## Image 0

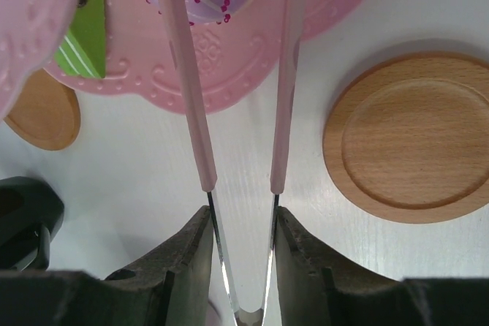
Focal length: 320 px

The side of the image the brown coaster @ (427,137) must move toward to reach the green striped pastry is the left.
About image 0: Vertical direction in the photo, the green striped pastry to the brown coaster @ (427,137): down.
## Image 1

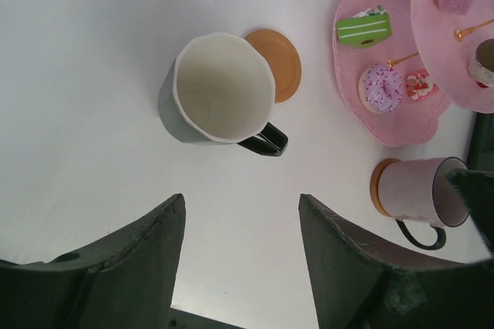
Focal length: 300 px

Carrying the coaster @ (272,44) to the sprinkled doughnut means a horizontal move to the right in the frame.
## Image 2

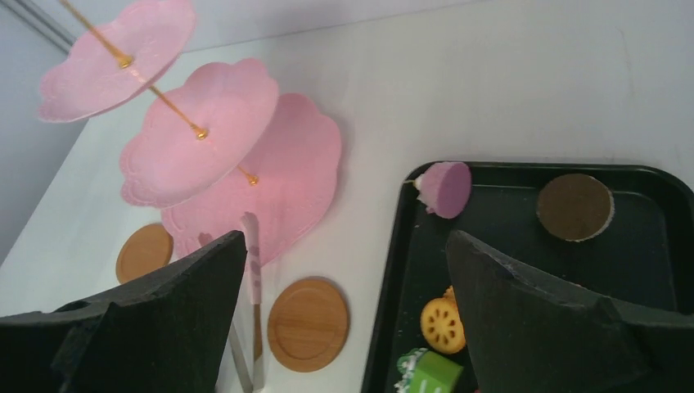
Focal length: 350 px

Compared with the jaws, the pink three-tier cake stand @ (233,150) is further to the left in the image.
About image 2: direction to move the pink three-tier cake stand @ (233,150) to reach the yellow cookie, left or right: right
